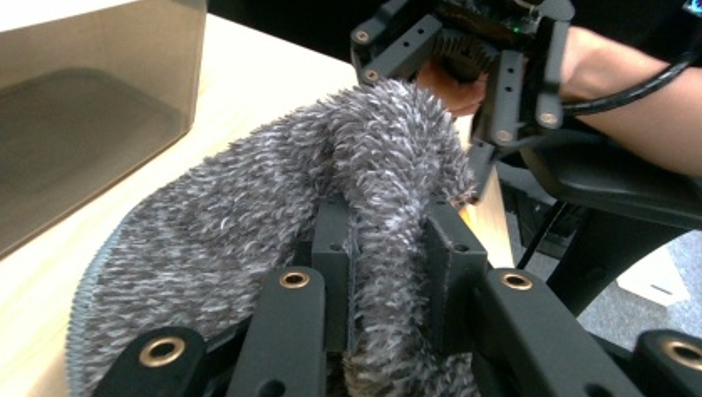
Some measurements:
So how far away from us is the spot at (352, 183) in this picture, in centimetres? 9.9 centimetres
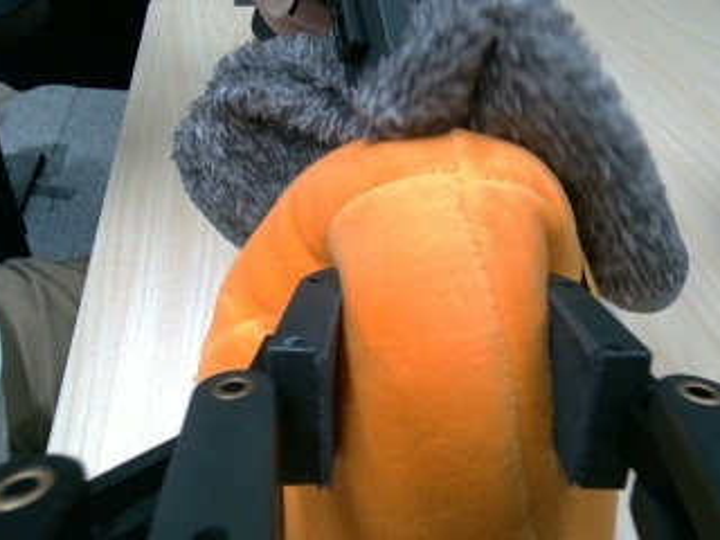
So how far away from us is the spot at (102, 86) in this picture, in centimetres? 129.1 centimetres
